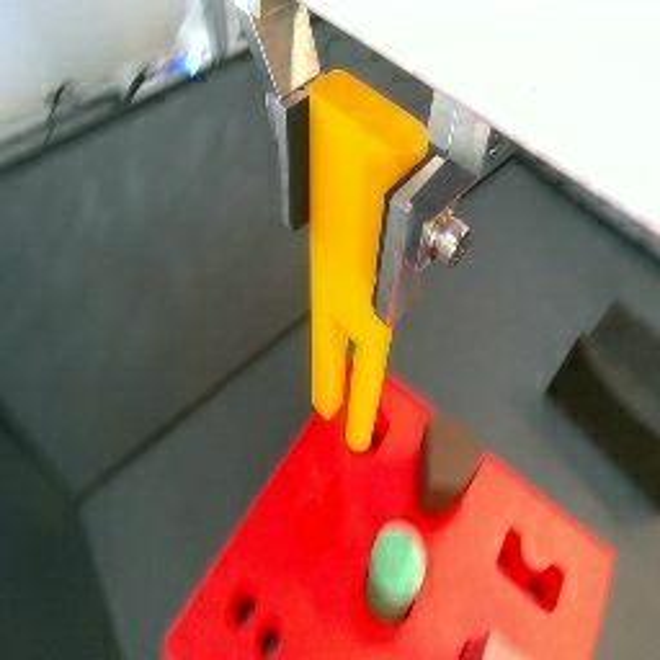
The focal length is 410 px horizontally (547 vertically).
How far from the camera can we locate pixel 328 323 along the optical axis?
188 millimetres

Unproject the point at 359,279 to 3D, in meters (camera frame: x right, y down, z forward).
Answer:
(0.014, -0.015, 0.156)

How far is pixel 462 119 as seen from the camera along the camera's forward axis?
0.309 ft

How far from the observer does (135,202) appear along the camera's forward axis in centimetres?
36.9

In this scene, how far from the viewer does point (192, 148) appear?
390 mm

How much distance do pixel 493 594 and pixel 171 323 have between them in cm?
32.3

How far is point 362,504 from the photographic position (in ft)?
1.023

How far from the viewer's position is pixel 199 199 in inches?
15.59

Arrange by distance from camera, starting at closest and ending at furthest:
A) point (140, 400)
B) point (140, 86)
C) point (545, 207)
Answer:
point (140, 400) → point (545, 207) → point (140, 86)

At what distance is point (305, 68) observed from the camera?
13.0 cm

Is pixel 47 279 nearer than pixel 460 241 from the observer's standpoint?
No

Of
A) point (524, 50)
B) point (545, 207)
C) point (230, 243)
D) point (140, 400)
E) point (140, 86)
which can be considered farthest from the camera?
point (140, 86)

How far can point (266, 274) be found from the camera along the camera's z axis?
0.432 m

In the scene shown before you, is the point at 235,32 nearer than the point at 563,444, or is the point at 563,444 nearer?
the point at 563,444

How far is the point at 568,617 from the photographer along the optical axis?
273mm

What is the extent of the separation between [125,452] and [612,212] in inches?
23.91

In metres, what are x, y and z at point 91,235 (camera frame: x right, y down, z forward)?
(-0.204, -0.064, 0.354)

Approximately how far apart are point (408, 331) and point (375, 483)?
0.168 metres

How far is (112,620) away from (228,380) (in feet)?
0.605

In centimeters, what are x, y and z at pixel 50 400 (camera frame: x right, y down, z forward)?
(-23.8, 4.5, 35.0)

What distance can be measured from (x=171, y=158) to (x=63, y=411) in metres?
0.198

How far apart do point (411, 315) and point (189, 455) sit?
26.1 cm

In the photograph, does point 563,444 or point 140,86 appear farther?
point 140,86
